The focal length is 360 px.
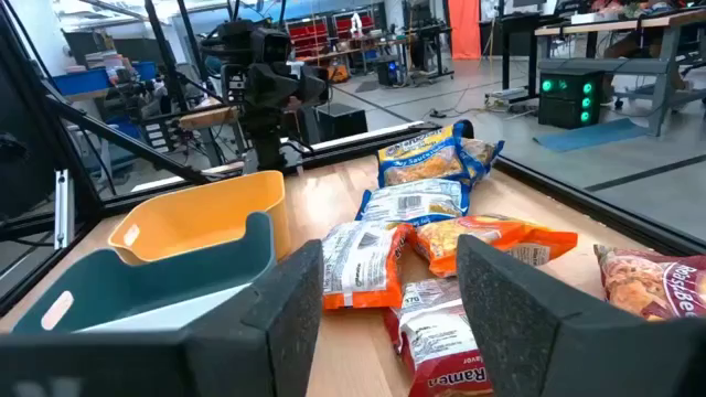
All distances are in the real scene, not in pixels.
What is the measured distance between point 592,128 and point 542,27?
1.06 meters

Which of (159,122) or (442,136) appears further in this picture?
(159,122)

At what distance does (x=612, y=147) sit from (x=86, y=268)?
3.04m

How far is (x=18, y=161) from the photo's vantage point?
0.64m

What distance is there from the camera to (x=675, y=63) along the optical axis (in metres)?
2.60

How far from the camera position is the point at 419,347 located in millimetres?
243

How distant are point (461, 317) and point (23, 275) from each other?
0.64m

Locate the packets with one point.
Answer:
(429,254)

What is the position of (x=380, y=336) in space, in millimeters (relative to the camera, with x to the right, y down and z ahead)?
(24, 118, 309)

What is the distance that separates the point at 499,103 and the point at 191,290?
387.6cm

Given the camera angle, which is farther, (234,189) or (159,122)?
(159,122)

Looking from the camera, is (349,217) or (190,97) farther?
(190,97)

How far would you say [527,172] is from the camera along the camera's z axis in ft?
1.74

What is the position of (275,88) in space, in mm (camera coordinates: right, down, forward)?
(-113, -163, 524)

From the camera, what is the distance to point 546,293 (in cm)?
6.8

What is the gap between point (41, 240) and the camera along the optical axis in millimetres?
641

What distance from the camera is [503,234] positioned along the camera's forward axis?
30.0cm

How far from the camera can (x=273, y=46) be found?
0.56 meters
